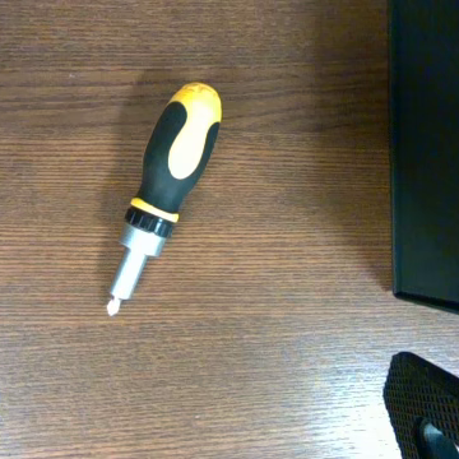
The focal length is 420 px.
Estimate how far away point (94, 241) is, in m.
0.21
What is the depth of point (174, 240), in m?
0.22
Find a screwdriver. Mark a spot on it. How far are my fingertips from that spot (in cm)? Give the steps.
Where the fingertips would meet: pixel (189, 376), depth ≈ 9.5 cm
Screwdriver: pixel (185, 131), depth ≈ 18.9 cm
Forward = object depth - fingertip depth = 18.9 - 9.5 = 9.4 cm
Right of the fingertips ≈ -0.3 cm
Down from the fingertips ≈ -7.8 cm
Total distance = √(forward² + right² + down²) = √(9.4² + (-0.3)² + (-7.8)²) = 12.2 cm
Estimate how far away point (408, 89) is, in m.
0.22
